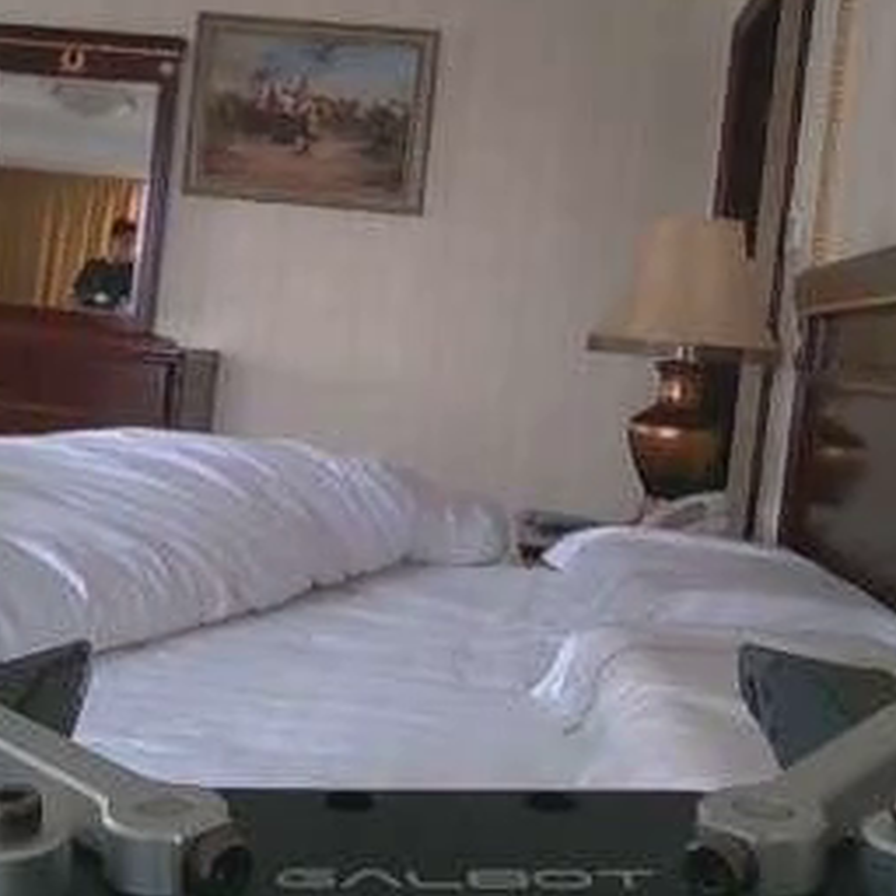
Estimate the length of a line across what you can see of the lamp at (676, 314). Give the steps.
Physical size ≈ 50.9 cm
Opposite edges: (647, 231), (724, 449)
Apparent size = √((724 − 647)² + (449 − 231)²) = 231 px
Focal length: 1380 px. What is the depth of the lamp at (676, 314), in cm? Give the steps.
Depth = focal length × physical size ÷ apparent size = 1380 × 50.9 ÷ 231 = 304.1 cm
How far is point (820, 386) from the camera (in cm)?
244.4
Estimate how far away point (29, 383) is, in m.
4.06
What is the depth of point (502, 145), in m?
4.34
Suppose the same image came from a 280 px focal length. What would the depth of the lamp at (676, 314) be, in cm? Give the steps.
Depth = focal length × physical size ÷ apparent size = 280 × 50.9 ÷ 231 = 61.7 cm
